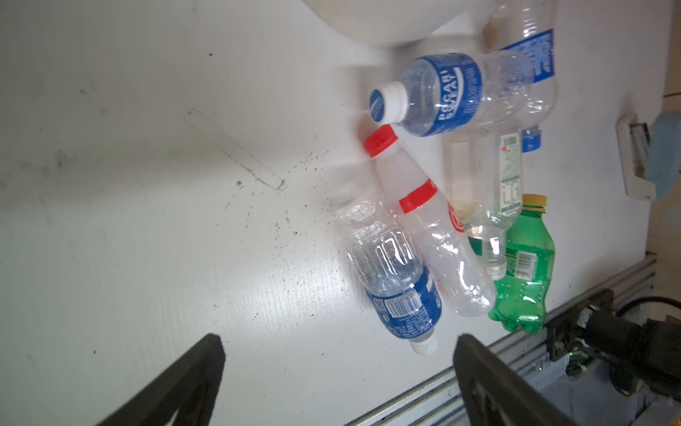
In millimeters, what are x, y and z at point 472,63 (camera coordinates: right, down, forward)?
(111, -116, 198)

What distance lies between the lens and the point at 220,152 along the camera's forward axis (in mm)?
189

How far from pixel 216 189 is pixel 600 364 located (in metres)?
0.749

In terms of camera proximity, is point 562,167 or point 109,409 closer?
point 109,409

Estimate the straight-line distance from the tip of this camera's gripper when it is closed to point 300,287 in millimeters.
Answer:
138

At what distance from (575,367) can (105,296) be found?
691 mm

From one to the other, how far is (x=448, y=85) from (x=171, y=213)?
0.770 ft

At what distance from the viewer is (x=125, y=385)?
7.21 inches

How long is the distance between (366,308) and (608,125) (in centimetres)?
49.5

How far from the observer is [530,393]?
0.213ft

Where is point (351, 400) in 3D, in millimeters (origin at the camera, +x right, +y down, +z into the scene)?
(13, 196, 264)

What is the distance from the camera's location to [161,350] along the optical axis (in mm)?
189

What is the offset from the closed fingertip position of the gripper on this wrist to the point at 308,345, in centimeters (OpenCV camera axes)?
(-3.1, 7.4, 14.2)

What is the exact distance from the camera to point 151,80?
0.168 meters

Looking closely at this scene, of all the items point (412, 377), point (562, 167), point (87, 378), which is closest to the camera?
point (87, 378)

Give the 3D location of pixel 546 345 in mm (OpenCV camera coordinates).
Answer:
(347, 209, 399)

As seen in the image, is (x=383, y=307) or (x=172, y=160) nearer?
(x=172, y=160)

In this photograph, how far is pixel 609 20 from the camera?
0.358 meters

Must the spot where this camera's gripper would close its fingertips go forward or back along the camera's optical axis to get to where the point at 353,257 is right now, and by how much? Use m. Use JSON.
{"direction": "forward", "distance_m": 0.111}

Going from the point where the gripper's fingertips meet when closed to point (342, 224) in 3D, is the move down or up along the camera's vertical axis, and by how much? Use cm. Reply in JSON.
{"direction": "up", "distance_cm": 3.9}

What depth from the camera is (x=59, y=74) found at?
15.0 cm

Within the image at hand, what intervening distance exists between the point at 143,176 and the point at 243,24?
0.131 metres

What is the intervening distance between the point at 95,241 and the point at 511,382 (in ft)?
0.798

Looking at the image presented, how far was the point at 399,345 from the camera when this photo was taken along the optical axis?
28.2cm

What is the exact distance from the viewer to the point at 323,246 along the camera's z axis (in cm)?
23.1

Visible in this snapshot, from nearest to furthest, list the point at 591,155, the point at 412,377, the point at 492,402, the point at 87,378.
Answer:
the point at 492,402
the point at 87,378
the point at 412,377
the point at 591,155
